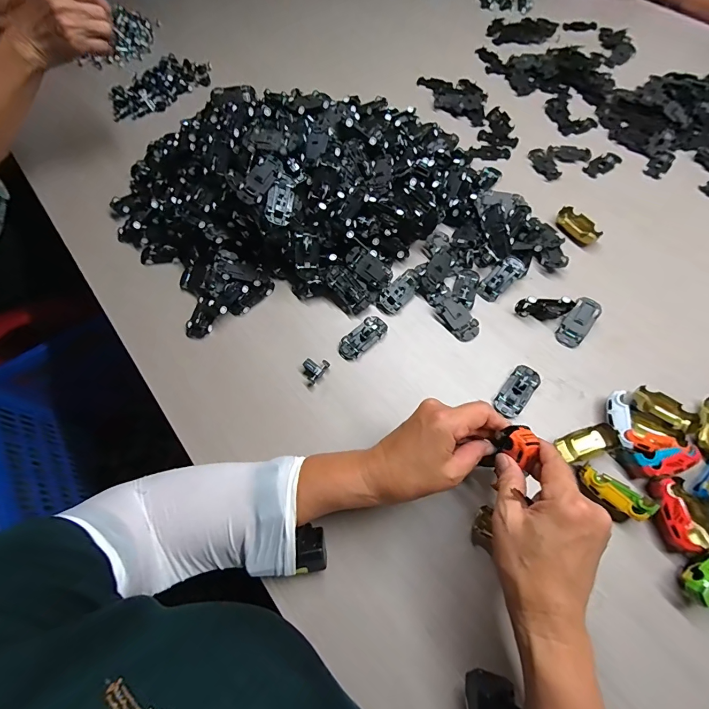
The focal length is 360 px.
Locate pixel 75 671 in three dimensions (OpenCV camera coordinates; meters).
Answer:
(-0.132, 0.150, 0.173)

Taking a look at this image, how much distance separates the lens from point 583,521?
0.248 m

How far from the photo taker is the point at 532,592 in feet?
0.803

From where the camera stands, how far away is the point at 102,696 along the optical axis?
0.167m

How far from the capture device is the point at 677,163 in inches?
22.17

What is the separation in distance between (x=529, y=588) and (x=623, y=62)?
2.939ft

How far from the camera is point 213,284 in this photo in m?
0.479

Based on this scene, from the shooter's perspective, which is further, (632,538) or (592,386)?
(592,386)

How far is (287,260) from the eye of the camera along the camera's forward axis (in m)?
0.485

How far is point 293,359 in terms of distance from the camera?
1.470ft

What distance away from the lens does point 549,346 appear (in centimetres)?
44.3

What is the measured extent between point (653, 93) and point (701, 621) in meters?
0.735

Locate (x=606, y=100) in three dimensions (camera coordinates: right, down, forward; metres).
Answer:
(0.429, -0.432, 0.621)

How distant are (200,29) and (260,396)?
3.061 feet

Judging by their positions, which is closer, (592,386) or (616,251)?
(592,386)

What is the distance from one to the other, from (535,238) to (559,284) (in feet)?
0.228

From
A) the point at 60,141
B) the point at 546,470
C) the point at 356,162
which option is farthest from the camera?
the point at 60,141

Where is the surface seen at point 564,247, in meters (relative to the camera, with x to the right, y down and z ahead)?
(0.290, -0.147, 0.502)

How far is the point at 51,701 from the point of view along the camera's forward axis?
0.520 ft

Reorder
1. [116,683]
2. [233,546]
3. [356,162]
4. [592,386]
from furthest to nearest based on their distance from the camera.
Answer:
[356,162], [592,386], [233,546], [116,683]

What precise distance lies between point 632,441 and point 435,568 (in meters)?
0.234

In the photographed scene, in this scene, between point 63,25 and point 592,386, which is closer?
point 592,386

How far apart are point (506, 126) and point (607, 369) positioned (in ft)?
1.429
